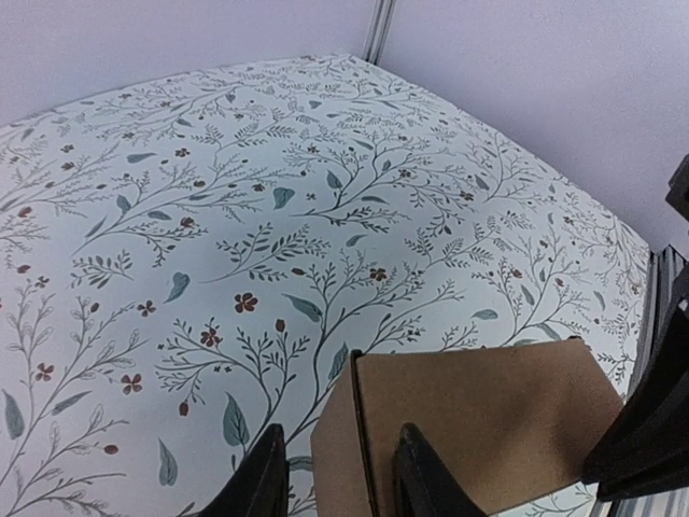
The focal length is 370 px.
> Does aligning the hand with the box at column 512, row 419 involve moving right?
yes
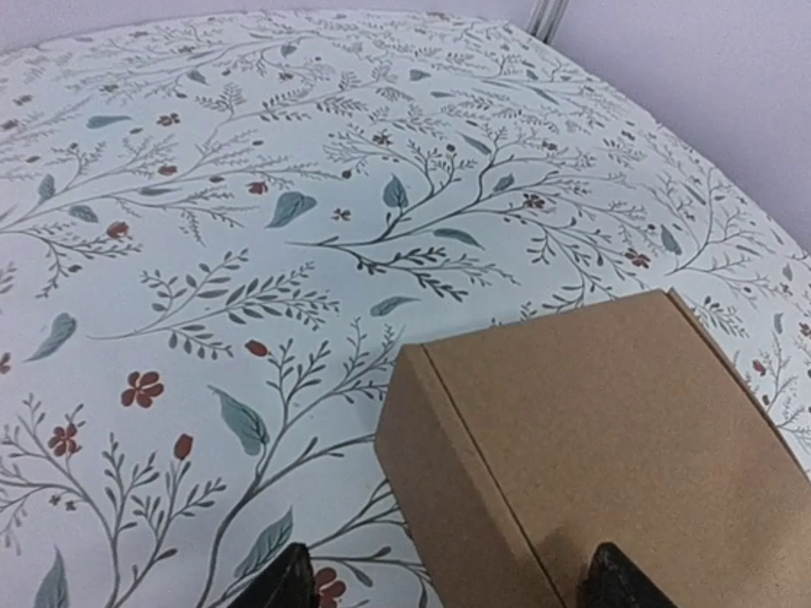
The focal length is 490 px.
> Does aligning the hand with the box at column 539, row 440 involve moving right?
yes
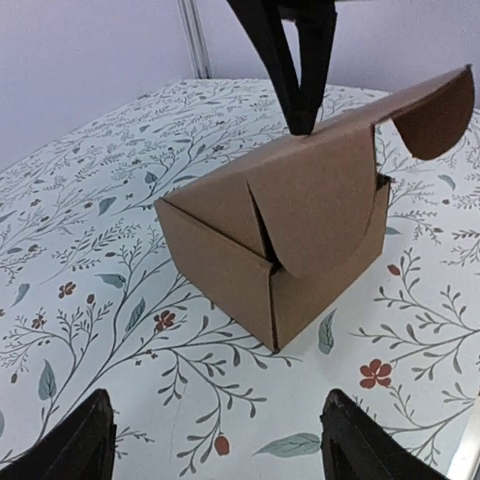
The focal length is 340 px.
> Does aligning the hand with the box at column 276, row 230 involve moving right?
yes
